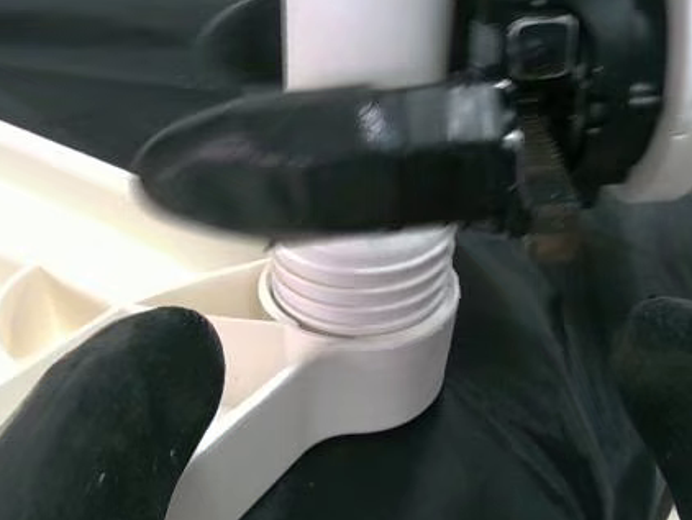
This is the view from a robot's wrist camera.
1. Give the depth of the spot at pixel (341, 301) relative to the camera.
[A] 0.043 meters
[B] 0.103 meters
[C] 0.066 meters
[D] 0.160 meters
[D] 0.160 meters
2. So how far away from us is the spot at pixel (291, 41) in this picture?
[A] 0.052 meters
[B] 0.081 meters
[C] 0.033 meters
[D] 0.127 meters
[D] 0.127 meters
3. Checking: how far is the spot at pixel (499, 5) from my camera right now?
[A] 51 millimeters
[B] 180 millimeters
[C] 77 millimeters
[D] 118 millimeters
[D] 118 millimeters
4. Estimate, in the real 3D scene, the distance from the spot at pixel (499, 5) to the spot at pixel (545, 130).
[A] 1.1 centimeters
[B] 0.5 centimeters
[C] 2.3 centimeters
[C] 2.3 centimeters
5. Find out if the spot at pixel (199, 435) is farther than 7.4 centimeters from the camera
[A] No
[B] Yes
[B] Yes
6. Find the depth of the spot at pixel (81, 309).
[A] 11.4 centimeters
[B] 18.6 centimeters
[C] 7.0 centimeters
[B] 18.6 centimeters
